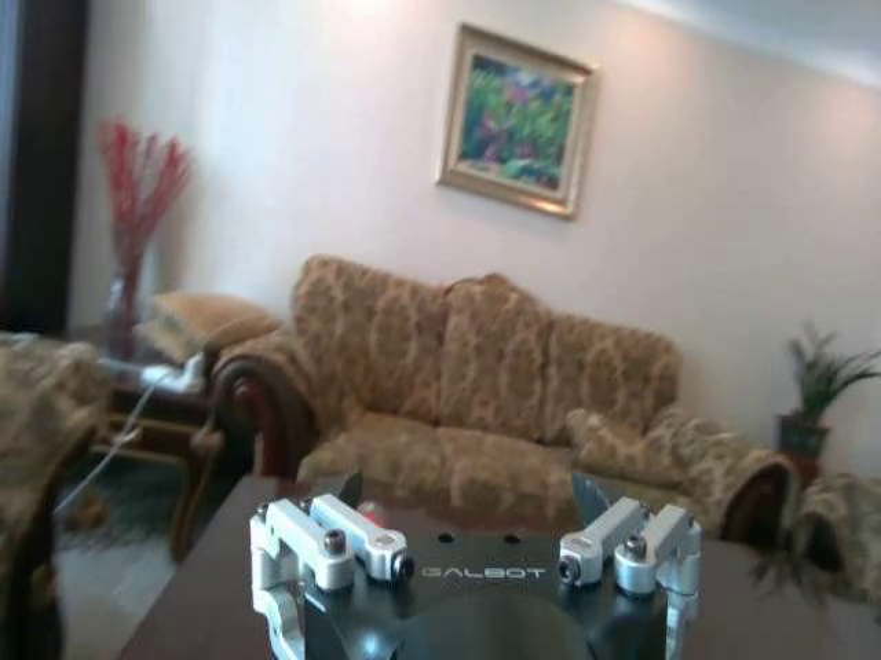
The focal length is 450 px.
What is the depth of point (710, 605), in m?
1.00
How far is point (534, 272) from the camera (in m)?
2.57
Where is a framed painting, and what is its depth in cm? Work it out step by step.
Pixel: (521, 99)
Opposite edges: (449, 109), (587, 133)
Size in pixels = sqrt((587 - 449)^2 + (133 - 109)^2) = 140 px
Physical size ≈ 79.2 cm
Depth = focal length * physical size / size in pixels = 450 * 79.2 / 140 = 254.6 cm
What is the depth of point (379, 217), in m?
2.43
